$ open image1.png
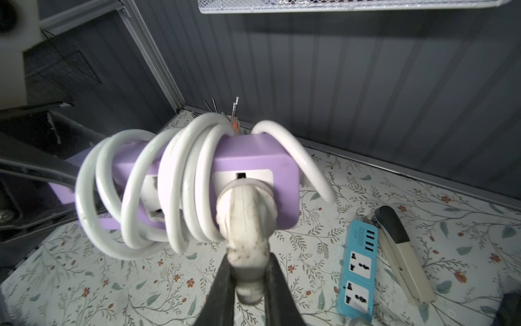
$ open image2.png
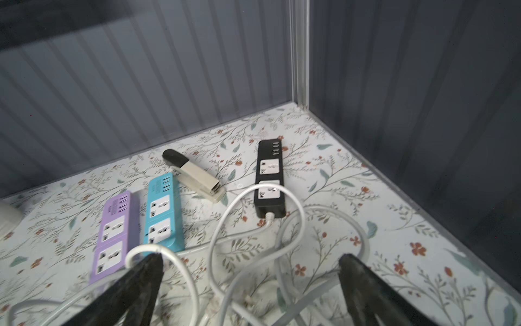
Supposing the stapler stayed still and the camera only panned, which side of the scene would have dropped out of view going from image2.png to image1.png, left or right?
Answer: right
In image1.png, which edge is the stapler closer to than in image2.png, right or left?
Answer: right
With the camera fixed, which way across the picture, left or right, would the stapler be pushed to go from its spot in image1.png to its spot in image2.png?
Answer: left
